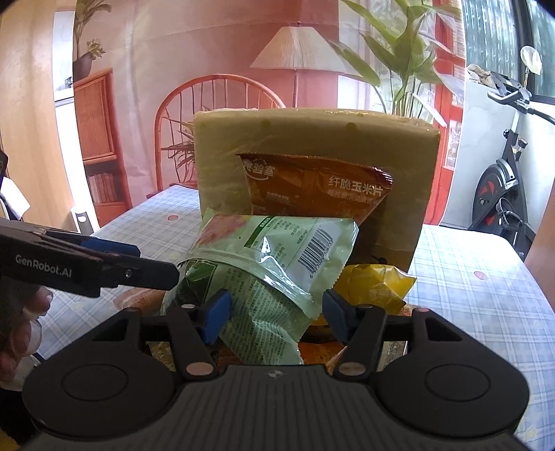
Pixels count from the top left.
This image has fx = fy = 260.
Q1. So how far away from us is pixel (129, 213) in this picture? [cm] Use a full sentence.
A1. The estimated depth of pixel (129, 213) from the camera is 56 centimetres.

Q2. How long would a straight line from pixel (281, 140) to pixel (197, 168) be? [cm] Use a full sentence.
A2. Pixel (281, 140) and pixel (197, 168) sit about 13 centimetres from each other.

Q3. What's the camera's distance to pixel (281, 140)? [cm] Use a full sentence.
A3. The estimated depth of pixel (281, 140) from the camera is 26 centimetres.

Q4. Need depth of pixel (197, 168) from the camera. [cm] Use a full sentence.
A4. The estimated depth of pixel (197, 168) from the camera is 33 centimetres.

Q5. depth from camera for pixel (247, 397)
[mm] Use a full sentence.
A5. The estimated depth of pixel (247, 397) from the camera is 46 millimetres.

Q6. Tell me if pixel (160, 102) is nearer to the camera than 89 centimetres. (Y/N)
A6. Y

